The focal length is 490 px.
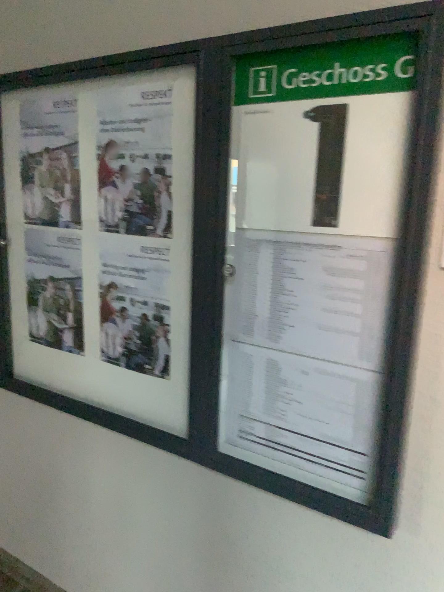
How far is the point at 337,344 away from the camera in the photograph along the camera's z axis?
118cm

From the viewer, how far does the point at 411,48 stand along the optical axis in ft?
3.26

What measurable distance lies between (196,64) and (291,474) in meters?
1.08

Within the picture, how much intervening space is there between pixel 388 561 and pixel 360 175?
0.92 metres

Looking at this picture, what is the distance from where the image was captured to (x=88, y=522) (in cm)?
182

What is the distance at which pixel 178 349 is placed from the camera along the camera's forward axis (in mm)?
1459

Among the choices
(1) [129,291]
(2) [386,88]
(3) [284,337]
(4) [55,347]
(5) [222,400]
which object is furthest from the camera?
(4) [55,347]

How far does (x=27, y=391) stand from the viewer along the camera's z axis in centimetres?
185

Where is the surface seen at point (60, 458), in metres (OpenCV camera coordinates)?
(-0.61, 0.64, 1.87)

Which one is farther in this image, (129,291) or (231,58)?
(129,291)

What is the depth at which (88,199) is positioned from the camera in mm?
1579

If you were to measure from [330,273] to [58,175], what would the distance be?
996 mm

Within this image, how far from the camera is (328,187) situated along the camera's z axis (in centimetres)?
114

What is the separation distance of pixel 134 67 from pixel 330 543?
1.38m

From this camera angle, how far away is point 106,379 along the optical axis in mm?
1654

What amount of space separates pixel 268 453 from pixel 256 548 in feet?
1.00

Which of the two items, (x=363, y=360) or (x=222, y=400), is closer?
(x=363, y=360)

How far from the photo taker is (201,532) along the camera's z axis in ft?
4.97

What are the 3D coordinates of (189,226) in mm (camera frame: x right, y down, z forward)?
(-87, -174, 1367)

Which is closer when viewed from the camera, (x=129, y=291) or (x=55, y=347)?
(x=129, y=291)

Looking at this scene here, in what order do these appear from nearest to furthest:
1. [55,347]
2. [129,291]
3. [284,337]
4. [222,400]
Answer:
[284,337], [222,400], [129,291], [55,347]

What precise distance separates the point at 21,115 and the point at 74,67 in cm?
33

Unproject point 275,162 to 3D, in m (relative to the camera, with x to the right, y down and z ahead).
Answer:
(0.13, -0.31, 1.21)
